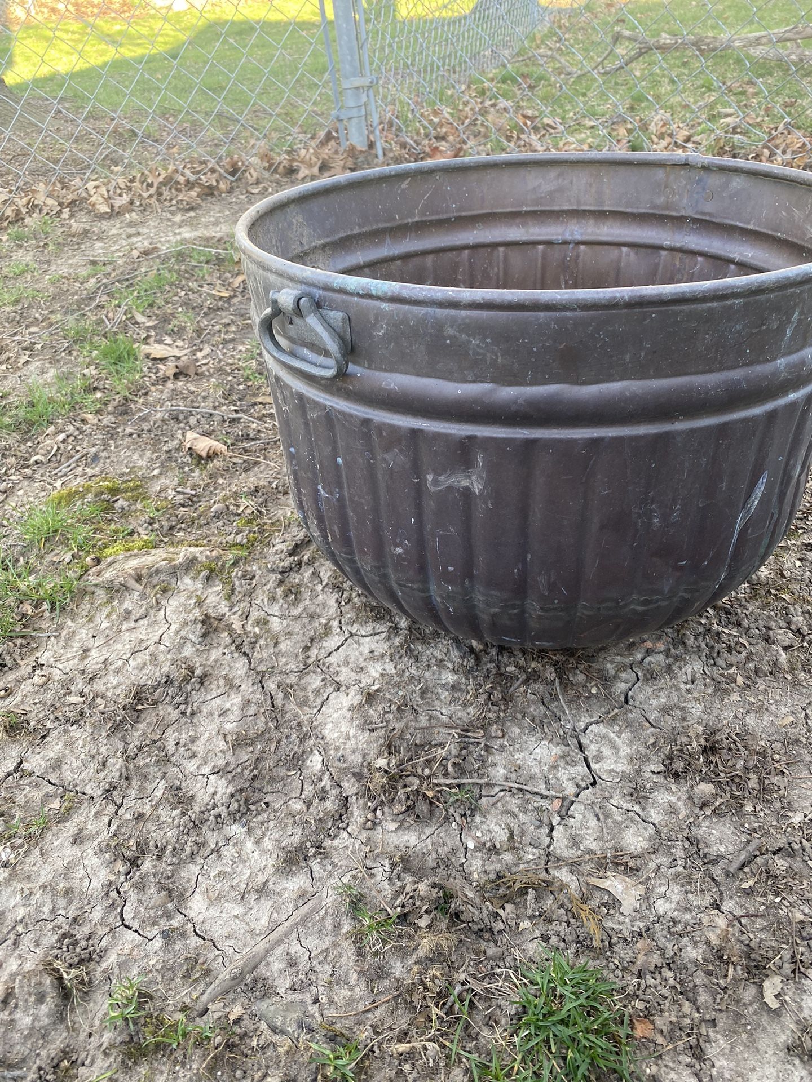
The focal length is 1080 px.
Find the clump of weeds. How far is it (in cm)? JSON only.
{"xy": [368, 921], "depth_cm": 70.5}
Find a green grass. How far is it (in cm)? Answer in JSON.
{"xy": [150, 1021], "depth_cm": 66.4}
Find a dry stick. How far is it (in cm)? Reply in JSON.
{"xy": [201, 411], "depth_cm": 128.9}
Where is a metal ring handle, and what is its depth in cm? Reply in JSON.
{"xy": [315, 324], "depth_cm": 63.8}
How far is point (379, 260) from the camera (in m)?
0.922
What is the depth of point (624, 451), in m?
0.634
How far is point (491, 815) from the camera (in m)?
0.769
